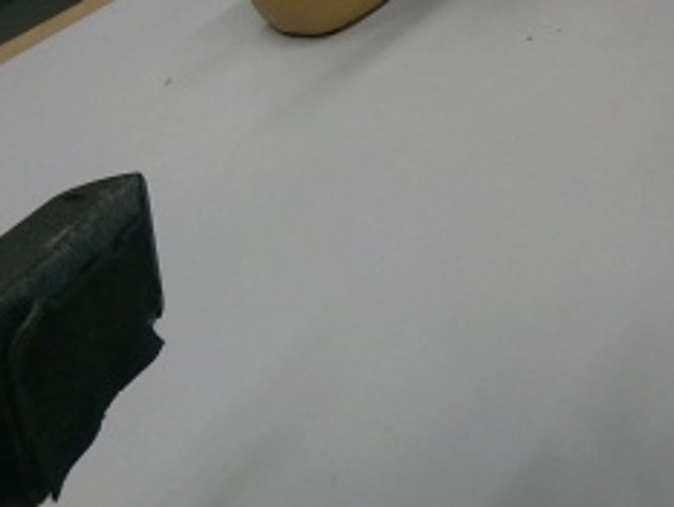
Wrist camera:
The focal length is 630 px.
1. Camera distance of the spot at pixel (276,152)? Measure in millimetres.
255 mm.
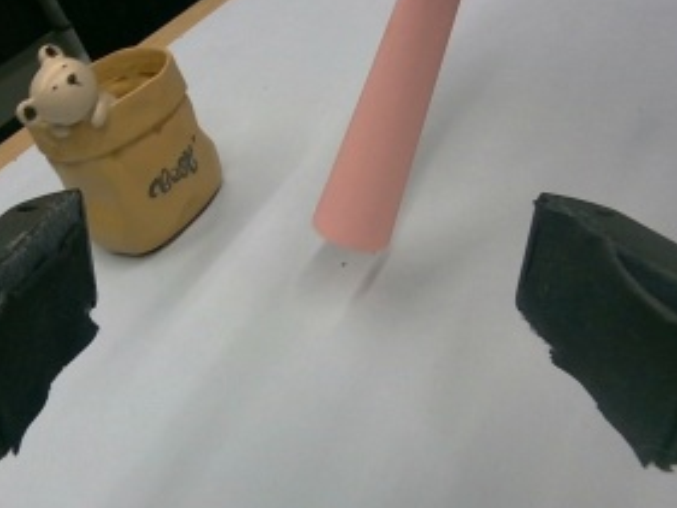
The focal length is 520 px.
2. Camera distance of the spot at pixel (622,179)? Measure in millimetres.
234 mm.
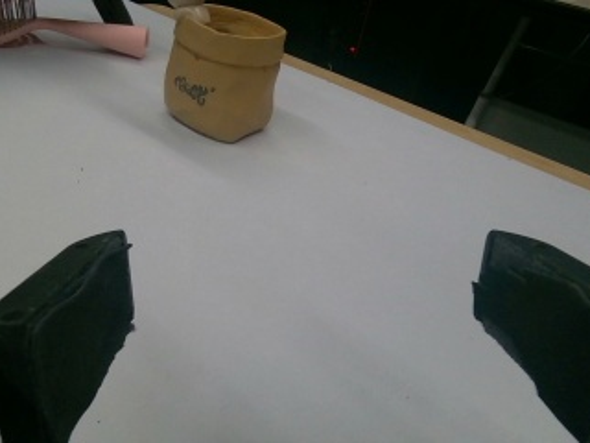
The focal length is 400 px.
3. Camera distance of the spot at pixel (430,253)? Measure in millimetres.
241 mm.
